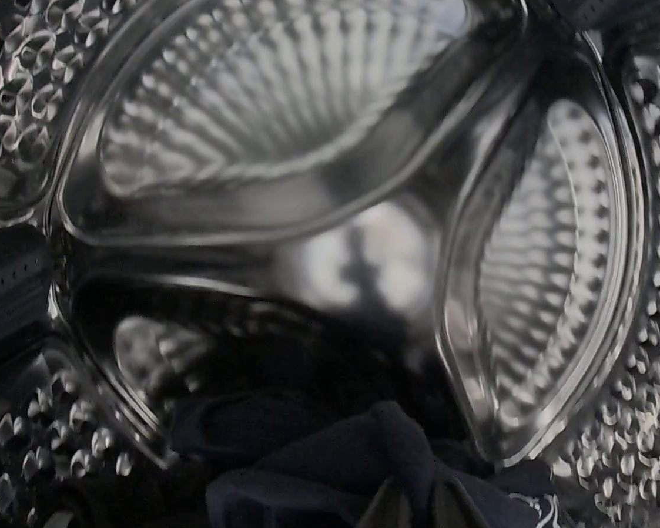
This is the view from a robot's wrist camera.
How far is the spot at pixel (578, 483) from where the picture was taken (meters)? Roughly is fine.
About 0.17 meters from the camera.
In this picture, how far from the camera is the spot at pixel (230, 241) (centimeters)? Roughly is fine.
The camera is 19 centimeters from the spot at pixel (230, 241).
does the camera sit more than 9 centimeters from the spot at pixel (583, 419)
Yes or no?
Yes.
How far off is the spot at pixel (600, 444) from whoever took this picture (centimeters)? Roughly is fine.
Around 17 centimeters.
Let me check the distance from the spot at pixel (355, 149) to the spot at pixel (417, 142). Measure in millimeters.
The distance is about 36 millimeters.
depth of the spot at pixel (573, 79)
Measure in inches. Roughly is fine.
About 7 inches.
